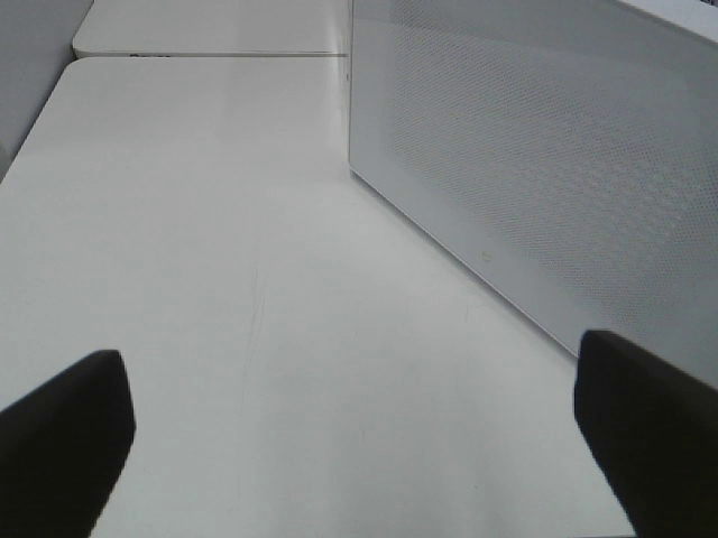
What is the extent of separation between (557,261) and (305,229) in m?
0.218

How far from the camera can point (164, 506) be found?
336 mm

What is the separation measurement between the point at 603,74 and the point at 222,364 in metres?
0.304

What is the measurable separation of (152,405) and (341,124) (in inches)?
13.46

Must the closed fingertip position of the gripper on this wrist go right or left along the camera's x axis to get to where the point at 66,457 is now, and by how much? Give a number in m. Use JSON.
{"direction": "left", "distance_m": 0.050}

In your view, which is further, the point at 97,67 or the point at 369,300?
the point at 97,67

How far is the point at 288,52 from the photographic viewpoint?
0.691 meters

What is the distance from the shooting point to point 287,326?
422 millimetres

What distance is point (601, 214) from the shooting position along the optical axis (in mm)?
321

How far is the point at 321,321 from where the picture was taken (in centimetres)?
42.6

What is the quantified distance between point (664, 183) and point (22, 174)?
0.538 meters

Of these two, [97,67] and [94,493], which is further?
[97,67]

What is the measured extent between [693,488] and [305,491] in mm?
293

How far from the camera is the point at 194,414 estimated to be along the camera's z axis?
1.231ft

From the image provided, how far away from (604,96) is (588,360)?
0.697 ft

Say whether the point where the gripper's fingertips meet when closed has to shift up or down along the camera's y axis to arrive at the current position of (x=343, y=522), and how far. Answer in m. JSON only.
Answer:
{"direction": "down", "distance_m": 0.133}

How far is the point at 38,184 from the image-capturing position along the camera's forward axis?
52.5 centimetres

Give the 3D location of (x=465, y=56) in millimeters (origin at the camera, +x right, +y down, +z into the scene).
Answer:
(68, -118, 350)

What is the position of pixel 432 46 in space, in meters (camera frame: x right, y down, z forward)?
(0.050, -0.131, 0.369)

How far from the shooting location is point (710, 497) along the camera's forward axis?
0.266 feet

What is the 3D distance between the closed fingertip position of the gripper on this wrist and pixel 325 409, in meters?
0.270

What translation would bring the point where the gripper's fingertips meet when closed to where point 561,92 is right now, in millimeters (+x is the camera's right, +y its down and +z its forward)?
(112, -115, 185)

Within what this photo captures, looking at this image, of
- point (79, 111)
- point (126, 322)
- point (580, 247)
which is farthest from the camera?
point (79, 111)

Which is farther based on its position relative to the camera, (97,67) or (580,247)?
(97,67)

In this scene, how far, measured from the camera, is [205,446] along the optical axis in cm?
36.1

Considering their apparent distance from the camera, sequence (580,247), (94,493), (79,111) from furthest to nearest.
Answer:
(79,111), (580,247), (94,493)

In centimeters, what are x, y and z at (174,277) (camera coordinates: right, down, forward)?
(-14.9, 2.7, 45.4)
